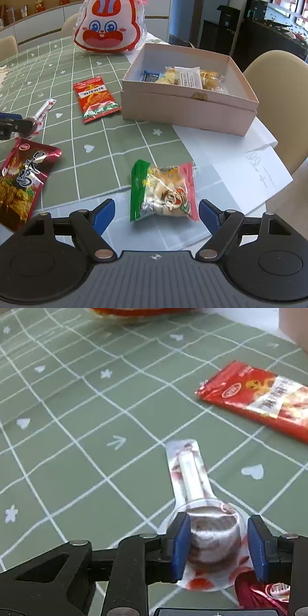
[request] How much farther from the viewer is the point at [40, 526] than the point at [292, 524]? Answer in millimeters.
[reply] About 36 mm
[request] How far back from the lens is the chocolate lollipop located at [211, 548]? Answer in millimeters.
[reply] About 129 mm
[request] If I'm looking through this camera, how far away is the point at [253, 418]? Answer in millimeters.
[reply] About 237 mm
[request] Give an estimate of the distance between the chocolate lollipop located at [211, 548] and the point at [13, 483]. Answer in millimeters.
[reply] About 181 mm
